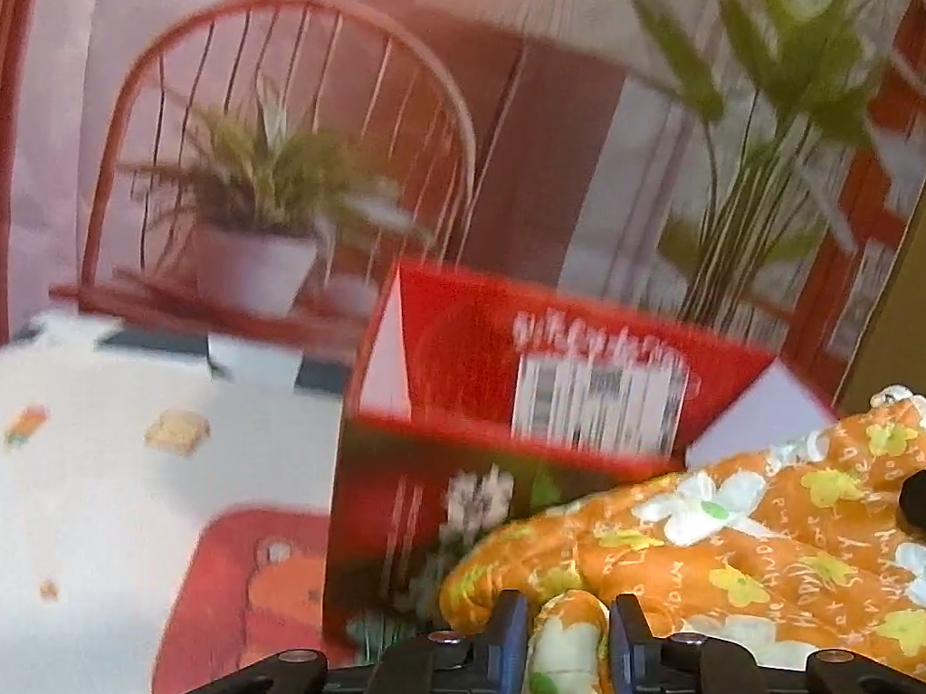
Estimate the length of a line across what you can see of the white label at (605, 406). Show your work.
Actual size ≈ 12.8 cm
Edge pixels: (515, 399), (680, 412)
Apparent size = √((680 - 515)² + (412 - 399)²) = 166 px
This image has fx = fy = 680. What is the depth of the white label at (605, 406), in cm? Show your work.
Distance = focal length · actual size / apparent size = 680 · 12.8 / 166 = 52.4 cm
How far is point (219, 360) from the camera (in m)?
0.517
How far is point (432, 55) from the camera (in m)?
0.562
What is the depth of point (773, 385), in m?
0.503
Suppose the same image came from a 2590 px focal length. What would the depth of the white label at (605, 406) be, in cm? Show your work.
Distance = focal length · actual size / apparent size = 2590 · 12.8 / 166 = 199.7 cm
